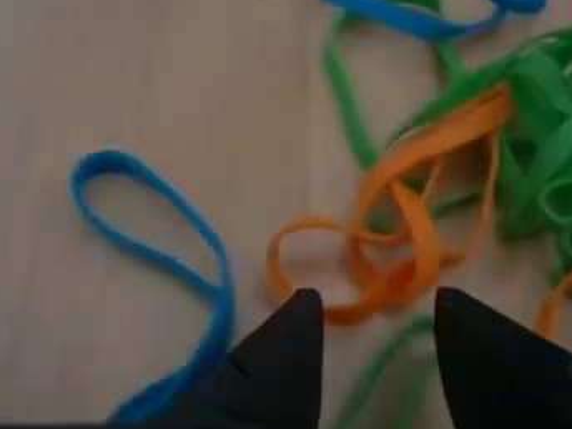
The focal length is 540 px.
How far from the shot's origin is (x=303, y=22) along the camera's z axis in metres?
0.162

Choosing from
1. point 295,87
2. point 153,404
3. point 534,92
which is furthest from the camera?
point 295,87

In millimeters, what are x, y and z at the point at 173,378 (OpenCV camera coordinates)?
(-22, 33, 110)

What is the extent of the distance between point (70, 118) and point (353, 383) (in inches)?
3.69

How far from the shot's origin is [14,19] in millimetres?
153

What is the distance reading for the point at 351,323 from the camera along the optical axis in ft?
0.388

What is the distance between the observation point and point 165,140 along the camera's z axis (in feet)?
0.454

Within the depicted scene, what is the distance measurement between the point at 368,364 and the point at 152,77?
0.305 feet

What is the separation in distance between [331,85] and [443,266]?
0.060 metres

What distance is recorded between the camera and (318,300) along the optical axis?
0.098m

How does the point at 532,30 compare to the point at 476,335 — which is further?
the point at 532,30

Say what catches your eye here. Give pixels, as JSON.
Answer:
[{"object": "orange band", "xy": [383, 230]}]

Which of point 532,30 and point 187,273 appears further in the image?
point 532,30

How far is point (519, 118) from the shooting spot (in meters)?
0.129

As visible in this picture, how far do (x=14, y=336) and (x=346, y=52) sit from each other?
0.365 ft

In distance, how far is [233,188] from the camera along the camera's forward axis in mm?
133

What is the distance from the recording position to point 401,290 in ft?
0.382

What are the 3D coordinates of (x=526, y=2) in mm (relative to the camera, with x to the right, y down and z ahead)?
(76, -68, 164)
